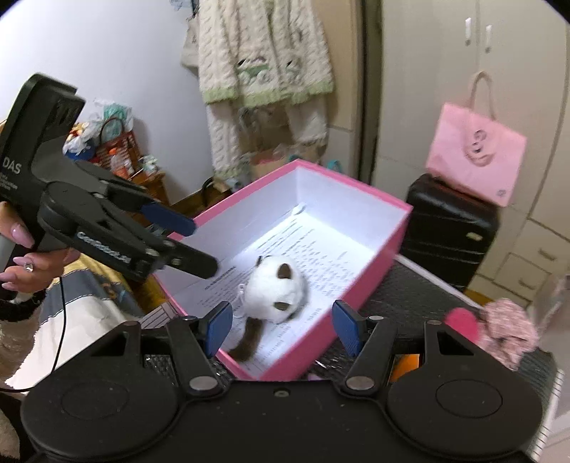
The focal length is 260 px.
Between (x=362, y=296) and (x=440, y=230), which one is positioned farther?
(x=440, y=230)

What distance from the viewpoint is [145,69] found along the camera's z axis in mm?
1027

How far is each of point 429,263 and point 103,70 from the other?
1711 millimetres

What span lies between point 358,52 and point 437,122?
0.470 metres

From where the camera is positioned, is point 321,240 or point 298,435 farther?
point 321,240

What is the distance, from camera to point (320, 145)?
1.277 m

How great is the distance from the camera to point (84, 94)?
2.856 ft

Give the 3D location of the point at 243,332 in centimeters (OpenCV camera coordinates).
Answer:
(-4.8, 10.9, 33.0)

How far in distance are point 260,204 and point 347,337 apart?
1.065ft

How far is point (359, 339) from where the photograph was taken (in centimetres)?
9.8

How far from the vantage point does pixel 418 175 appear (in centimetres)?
95.4

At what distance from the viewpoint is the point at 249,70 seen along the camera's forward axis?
79.6cm

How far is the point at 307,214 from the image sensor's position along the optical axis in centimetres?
48.3

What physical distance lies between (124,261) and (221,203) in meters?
0.228

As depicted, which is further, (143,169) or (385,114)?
(143,169)

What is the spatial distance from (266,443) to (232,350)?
29.4 cm

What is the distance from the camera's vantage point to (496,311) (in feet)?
0.796

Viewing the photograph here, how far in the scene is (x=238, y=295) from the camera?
0.374 m

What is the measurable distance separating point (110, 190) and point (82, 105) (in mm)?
81

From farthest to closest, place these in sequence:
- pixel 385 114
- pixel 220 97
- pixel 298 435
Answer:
pixel 385 114 → pixel 220 97 → pixel 298 435

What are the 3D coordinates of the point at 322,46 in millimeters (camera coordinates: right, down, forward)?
(171, -827, 850)

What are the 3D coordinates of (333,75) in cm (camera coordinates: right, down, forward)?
(24.3, -78.7, 101.6)

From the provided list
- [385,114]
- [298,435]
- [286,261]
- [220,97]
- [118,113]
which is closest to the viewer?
[298,435]
